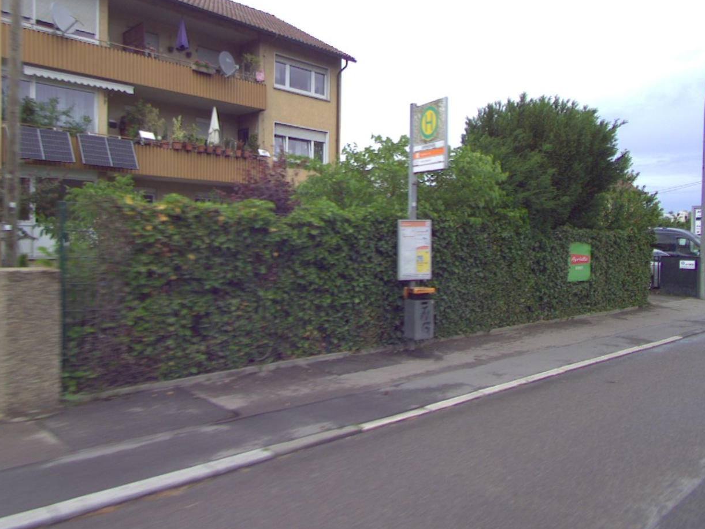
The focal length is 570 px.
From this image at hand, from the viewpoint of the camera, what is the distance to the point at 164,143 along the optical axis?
18.1 meters

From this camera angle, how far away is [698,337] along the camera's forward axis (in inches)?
453

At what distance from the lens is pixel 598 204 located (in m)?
14.1

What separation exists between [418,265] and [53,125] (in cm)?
1233

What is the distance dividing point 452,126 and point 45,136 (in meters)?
12.3

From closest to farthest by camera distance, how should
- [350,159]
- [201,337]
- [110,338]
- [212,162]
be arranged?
[110,338], [201,337], [350,159], [212,162]

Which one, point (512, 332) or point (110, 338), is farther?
point (512, 332)

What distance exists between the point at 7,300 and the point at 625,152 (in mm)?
13527

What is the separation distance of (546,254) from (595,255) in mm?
2627

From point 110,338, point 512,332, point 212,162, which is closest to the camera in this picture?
point 110,338

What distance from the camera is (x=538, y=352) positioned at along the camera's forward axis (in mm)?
8890

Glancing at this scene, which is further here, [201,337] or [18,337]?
[201,337]

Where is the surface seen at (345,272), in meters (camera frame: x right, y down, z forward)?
(-0.10, 0.11, 7.91)

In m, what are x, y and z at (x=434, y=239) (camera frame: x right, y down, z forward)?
(1.25, -0.38, 9.22)

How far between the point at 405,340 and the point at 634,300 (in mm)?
9256

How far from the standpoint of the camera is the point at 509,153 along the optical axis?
39.9ft

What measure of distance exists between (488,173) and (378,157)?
200 cm

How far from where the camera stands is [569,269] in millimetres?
12920

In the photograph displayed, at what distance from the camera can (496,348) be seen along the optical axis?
8924 mm

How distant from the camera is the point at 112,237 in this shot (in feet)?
18.0

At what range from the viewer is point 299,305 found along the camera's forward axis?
23.7 ft

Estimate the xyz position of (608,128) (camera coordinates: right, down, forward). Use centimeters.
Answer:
(557, -290, 1361)
